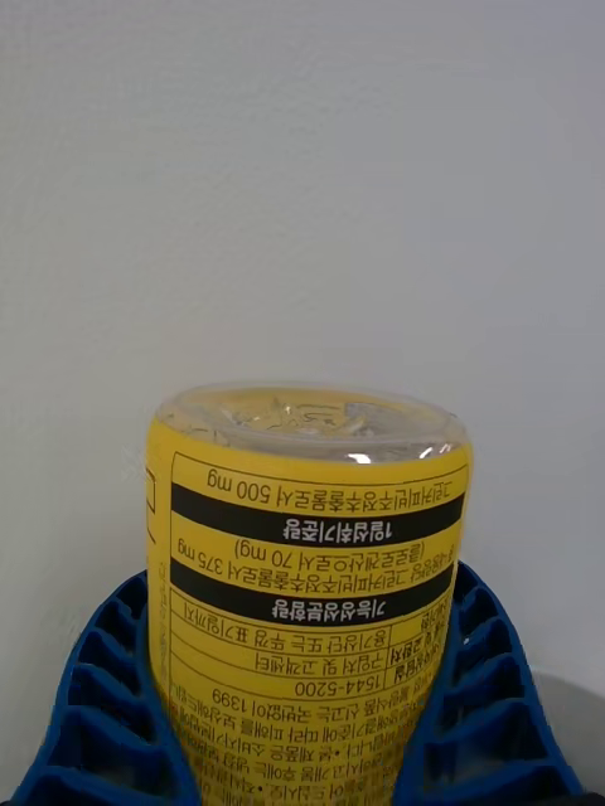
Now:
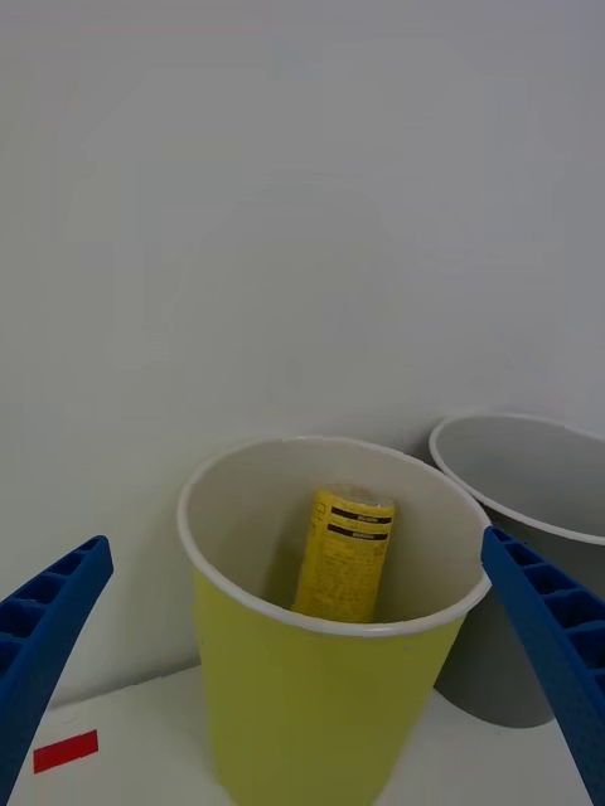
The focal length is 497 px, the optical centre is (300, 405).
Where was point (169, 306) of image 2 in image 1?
out of view
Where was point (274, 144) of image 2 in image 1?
[58, 425]
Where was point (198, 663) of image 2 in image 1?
out of view
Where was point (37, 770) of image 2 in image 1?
out of view
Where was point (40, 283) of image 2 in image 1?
out of view
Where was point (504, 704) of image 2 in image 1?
out of view
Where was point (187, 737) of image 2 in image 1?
out of view
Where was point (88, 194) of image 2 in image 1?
out of view
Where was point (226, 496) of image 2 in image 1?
out of view
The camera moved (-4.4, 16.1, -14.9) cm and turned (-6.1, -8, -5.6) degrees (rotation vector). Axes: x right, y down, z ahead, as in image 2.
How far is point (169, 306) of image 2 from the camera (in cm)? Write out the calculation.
In image 1: out of view, so can't triangulate
Depth ≈ 34.7 cm
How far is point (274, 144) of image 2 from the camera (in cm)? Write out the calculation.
In image 1: (58, 425)
Lens distortion: small
With the camera's turn undone = (58, 425) rotated by (6.1, 8, 5.6) degrees = (140, 353)
Parallax in y = 353 − 144 = 209 px
Pixels from centre = 353 − 405 = -52 px
Depth = (focal length × move down − pixels from centre × move ahead) ÷ parallax = (497 × 16.1 − (-52) × (-14.9)) ÷ 209 = (8001.7 − 774.8) ÷ 209 = 7226.9 ÷ 209 = 34.6 cm
